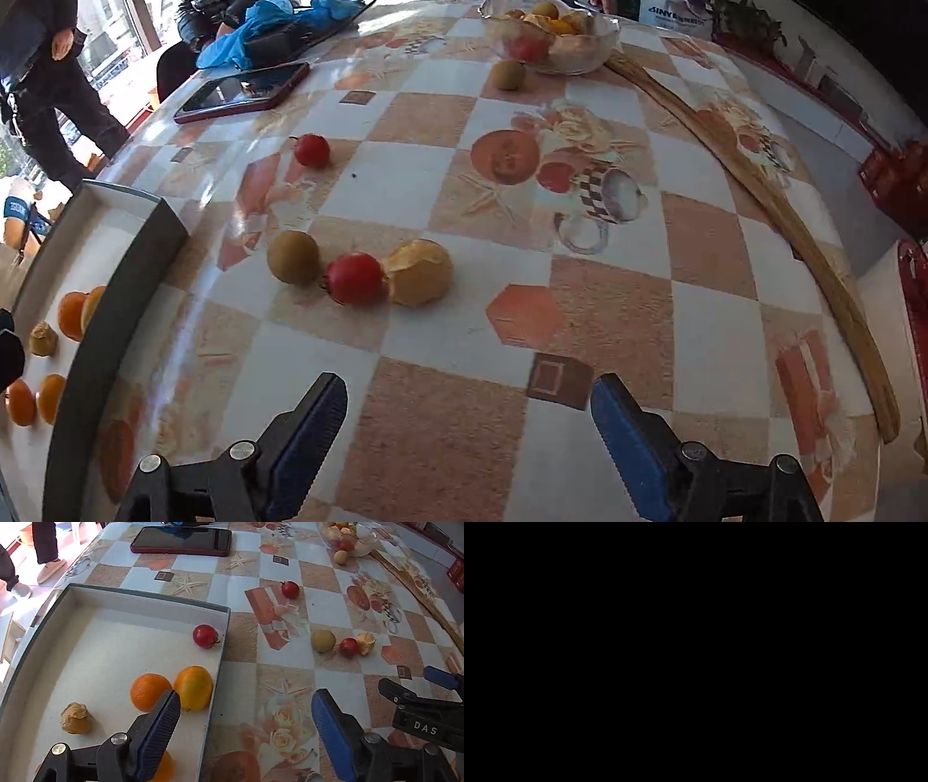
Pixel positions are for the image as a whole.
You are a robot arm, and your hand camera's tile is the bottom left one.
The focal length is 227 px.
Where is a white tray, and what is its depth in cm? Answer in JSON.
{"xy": [148, 597], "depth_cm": 22.0}
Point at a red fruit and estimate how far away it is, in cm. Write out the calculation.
Position in the image: (206, 636)
Endpoints: (201, 624), (209, 648)
Size in pixels = √((209 - 201)² + (648 - 624)²) = 25 px
Actual size ≈ 2.4 cm
Distance from the camera = focal length × actual size / size in pixels = 227 × 2.4 / 25 = 21.8 cm
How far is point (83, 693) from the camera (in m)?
0.173
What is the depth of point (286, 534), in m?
0.393
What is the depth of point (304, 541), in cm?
38.8
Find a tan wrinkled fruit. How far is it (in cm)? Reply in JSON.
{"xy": [76, 717], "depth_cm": 13.9}
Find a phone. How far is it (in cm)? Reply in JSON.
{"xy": [182, 541], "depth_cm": 32.6}
